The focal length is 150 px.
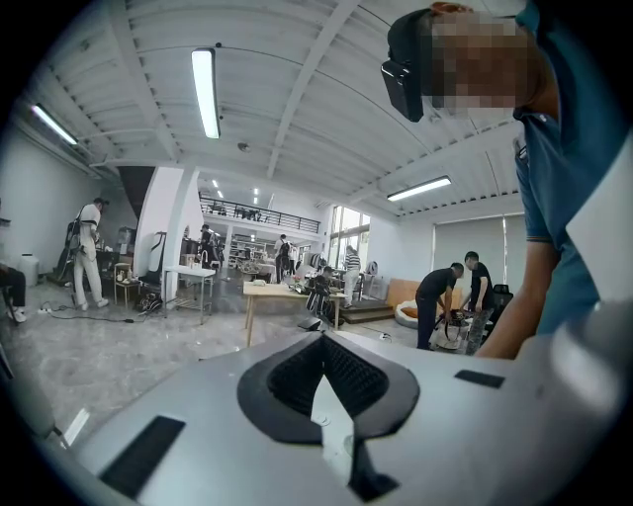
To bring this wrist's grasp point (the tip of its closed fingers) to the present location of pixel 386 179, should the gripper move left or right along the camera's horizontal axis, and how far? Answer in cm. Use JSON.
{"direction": "right", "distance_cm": 123.1}

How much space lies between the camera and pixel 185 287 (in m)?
2.42

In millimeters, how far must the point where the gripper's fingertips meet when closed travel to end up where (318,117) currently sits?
2154

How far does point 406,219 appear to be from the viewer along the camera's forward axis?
13.268ft

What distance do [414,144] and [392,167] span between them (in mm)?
610

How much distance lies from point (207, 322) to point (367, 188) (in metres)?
3.83

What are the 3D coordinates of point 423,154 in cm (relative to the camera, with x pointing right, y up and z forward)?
(153.0, 145.7, 166.2)

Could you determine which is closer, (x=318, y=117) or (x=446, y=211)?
(x=318, y=117)

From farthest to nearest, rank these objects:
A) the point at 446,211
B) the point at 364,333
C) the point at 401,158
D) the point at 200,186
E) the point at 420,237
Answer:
the point at 200,186
the point at 420,237
the point at 446,211
the point at 364,333
the point at 401,158

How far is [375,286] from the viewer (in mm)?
4551

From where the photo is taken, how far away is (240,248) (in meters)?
4.74

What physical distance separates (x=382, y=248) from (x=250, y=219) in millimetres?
4522

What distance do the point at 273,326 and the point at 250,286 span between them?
3.093ft

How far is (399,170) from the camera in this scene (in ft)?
7.01

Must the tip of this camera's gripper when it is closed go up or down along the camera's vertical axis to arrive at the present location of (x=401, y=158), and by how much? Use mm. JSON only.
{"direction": "up", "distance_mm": 1529}

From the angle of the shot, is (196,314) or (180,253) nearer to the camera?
(196,314)

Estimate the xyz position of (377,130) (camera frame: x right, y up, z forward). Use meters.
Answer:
(0.740, 1.559, 1.488)

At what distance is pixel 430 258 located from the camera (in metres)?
3.32

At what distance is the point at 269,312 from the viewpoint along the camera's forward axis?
2968mm

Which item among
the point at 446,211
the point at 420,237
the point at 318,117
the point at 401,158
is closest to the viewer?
the point at 318,117

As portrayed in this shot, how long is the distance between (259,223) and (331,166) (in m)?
3.25

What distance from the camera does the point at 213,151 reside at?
2049 mm

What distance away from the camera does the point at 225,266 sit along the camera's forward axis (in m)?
4.62

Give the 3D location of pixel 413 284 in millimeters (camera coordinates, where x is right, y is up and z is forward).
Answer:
(2537, -787, 3545)

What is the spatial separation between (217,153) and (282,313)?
3.43 metres

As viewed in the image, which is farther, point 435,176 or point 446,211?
point 446,211

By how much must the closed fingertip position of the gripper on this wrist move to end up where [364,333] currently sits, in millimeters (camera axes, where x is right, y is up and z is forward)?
(845, -1414, 2409)
